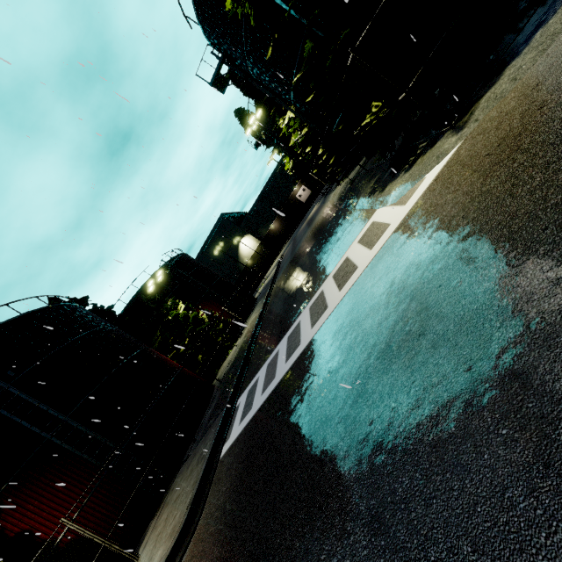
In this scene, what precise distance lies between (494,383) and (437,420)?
646 mm

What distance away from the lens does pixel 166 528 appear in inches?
348

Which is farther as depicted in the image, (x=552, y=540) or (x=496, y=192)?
(x=496, y=192)

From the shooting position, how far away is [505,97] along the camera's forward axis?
566 centimetres

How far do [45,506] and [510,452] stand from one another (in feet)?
56.9

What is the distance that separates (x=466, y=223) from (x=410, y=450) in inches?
131

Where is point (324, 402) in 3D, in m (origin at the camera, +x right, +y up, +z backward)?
(0.77, -2.16, -5.00)

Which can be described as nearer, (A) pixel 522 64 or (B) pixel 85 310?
(A) pixel 522 64

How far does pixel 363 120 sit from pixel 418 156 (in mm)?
2021

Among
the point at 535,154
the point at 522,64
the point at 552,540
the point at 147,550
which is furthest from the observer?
the point at 147,550

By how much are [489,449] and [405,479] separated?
887 millimetres

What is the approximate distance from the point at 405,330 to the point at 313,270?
973cm

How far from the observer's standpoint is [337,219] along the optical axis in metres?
16.2

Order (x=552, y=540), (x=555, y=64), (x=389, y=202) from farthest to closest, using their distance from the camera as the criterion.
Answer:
(x=389, y=202) > (x=555, y=64) > (x=552, y=540)

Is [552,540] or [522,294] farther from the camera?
[522,294]

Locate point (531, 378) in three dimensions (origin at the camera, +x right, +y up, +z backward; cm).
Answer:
(198, -77, -222)

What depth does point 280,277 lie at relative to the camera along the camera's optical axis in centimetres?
2762

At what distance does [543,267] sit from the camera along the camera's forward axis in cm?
269

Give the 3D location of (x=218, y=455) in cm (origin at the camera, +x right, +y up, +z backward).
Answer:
(-205, -568, -916)

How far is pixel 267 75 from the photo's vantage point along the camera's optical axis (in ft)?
53.6

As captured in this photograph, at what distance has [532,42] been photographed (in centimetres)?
574

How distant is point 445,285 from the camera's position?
386 centimetres

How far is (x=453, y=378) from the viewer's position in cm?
286
